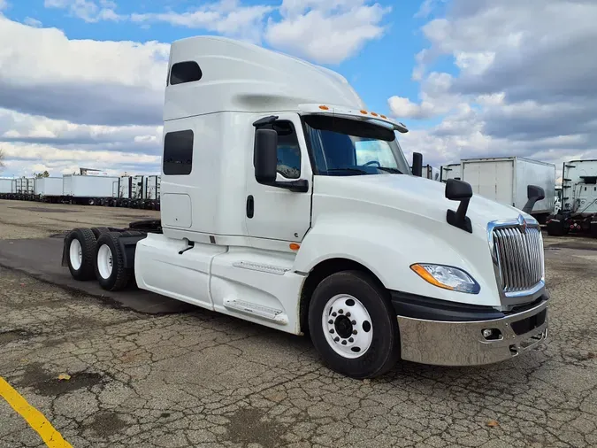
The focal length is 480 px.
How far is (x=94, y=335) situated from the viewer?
5.56 meters

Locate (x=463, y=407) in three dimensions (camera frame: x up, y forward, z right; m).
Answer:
(-1.49, 3.91, 1.33)

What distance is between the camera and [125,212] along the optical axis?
36656 millimetres

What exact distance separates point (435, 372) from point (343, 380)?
0.95m

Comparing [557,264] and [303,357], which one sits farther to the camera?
[557,264]

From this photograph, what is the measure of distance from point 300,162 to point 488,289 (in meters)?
2.21

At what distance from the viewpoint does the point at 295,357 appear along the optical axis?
497cm

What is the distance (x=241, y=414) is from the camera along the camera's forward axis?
367 cm

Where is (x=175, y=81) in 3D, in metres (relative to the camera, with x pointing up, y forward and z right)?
(1.91, 6.52, -1.66)

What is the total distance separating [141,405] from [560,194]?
24.4 metres

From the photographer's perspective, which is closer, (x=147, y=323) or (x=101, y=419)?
(x=101, y=419)

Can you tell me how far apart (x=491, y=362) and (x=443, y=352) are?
385 mm

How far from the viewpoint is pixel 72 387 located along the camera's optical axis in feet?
13.4

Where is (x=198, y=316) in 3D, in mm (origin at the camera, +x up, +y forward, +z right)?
(-1242, 6496, -1343)

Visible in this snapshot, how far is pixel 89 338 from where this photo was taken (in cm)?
543

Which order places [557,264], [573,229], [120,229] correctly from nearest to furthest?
[120,229] → [557,264] → [573,229]

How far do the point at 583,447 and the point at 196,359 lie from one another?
3.33 metres

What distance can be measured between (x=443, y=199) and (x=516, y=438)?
1.97m

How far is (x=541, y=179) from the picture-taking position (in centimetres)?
2388

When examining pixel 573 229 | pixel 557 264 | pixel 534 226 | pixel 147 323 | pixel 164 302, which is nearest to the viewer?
pixel 534 226

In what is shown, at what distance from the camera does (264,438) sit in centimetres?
334

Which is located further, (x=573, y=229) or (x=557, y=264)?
(x=573, y=229)

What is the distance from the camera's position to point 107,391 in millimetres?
4027
